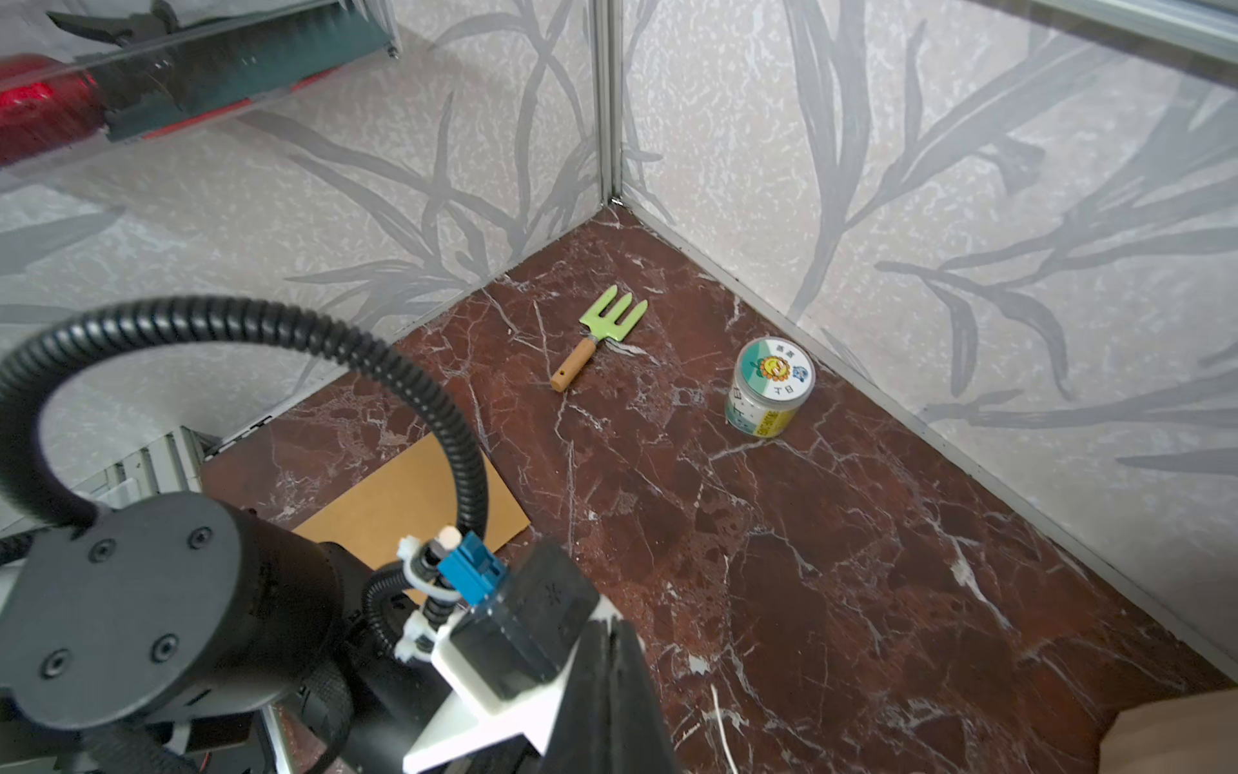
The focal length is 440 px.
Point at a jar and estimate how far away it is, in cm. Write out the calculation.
Location: (776, 375)
Edge pixels: (745, 432), (790, 342)
Span in pixels = √((790 − 745)² + (432 − 342)²) = 101 px
True span ≈ 11.2 cm
Depth = focal length × true span / span in pixels = 440 × 11.2 / 101 = 48.8 cm
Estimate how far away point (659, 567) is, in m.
0.47
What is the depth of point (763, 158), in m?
0.54
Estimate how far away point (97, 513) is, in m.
0.14
